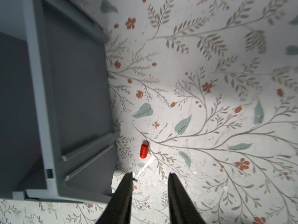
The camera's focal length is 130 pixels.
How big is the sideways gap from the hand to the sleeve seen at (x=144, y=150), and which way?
Left 0.013 m
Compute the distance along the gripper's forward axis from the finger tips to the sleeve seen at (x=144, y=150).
0.086 m
